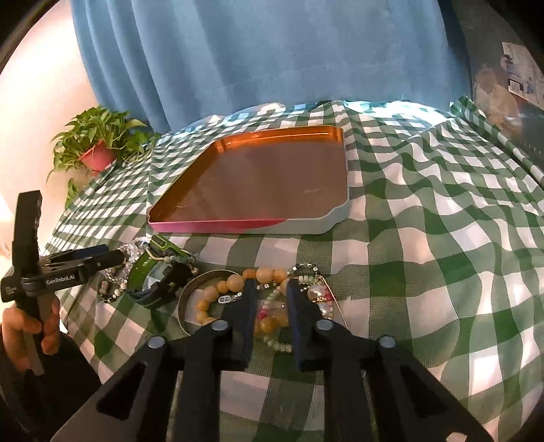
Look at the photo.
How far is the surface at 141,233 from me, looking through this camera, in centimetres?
24.7 cm.

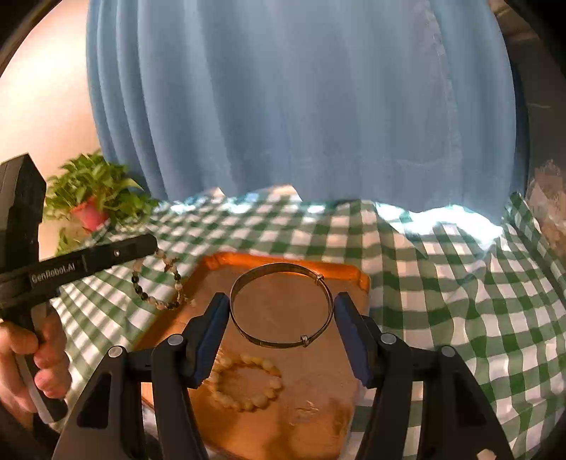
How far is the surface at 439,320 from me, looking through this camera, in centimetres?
18.2 cm.

